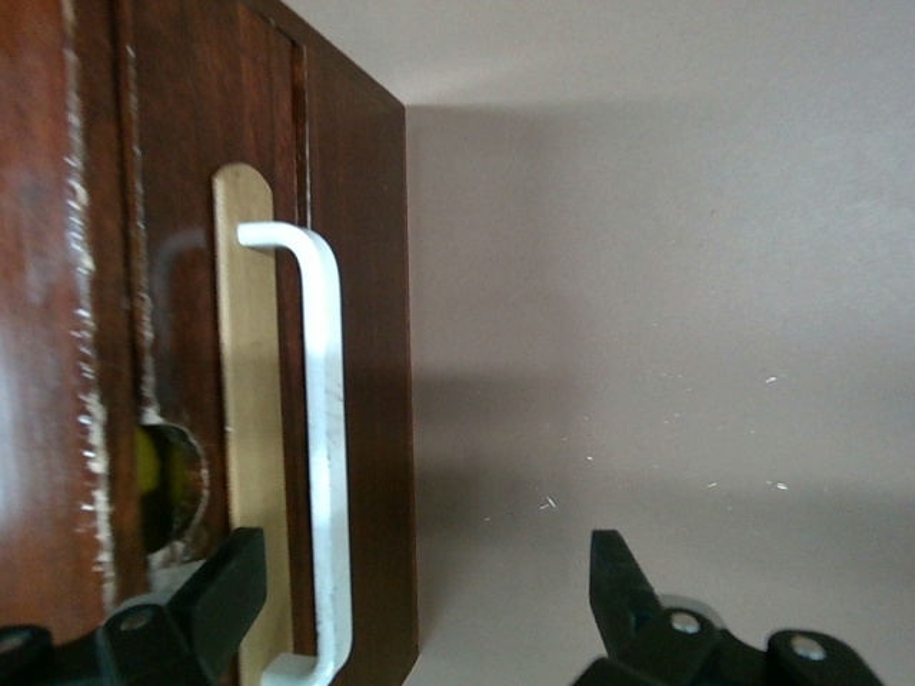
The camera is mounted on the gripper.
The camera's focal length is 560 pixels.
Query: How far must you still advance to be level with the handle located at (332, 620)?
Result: 0.7 inches
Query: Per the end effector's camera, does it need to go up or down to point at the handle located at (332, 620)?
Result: Down
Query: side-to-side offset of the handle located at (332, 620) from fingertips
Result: Left 1.3 inches
